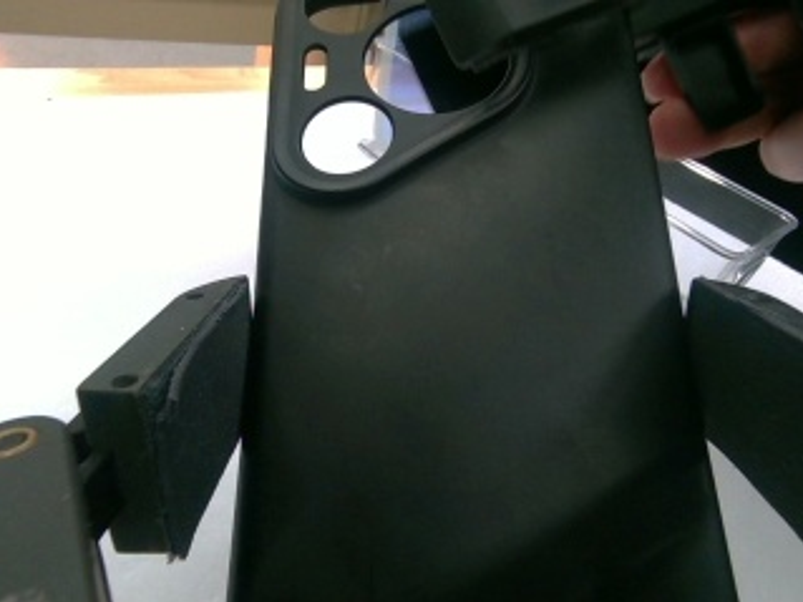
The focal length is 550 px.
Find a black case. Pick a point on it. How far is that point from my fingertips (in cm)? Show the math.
Where the fingertips would meet: pixel (457, 338), depth ~ 11.4 cm
Black case: pixel (474, 469), depth ~ 8.7 cm
Forward = object depth - fingertip depth = 8.7 - 11.4 = -2.7 cm
Right of the fingertips ~ 0.1 cm
Down from the fingertips ~ 1.9 cm
Total distance = sqrt(forward**2 + right**2 + down**2) = sqrt((-2.7)**2 + 0.1**2 + 1.9**2) = 3.3 cm
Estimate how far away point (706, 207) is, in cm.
32.4
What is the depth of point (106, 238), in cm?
24.8
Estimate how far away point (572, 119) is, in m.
0.103
